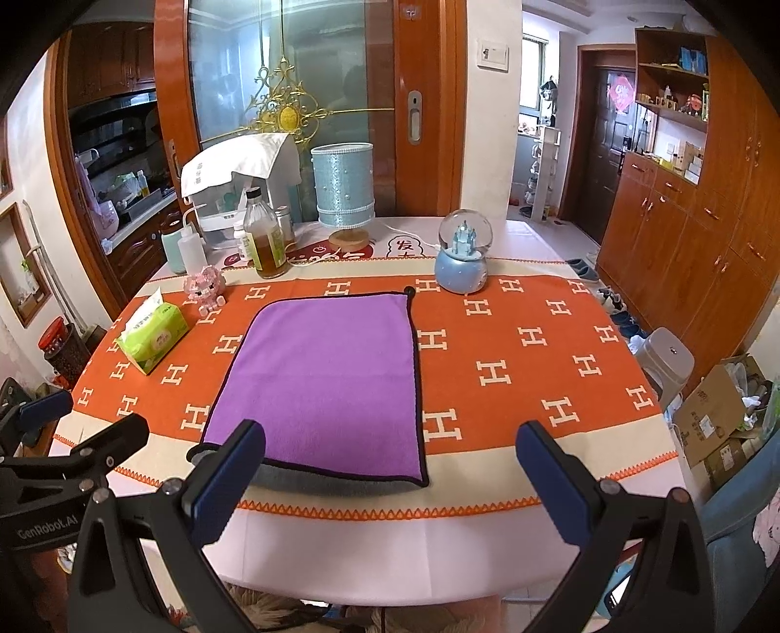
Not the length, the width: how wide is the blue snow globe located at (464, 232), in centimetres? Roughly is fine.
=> 8 cm
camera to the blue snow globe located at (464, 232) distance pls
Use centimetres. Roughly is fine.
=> 49 cm
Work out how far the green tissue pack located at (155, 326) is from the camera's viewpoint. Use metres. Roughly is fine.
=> 0.41 m
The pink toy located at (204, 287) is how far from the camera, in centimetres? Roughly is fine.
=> 50 cm
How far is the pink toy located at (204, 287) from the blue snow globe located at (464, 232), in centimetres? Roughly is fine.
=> 51 cm
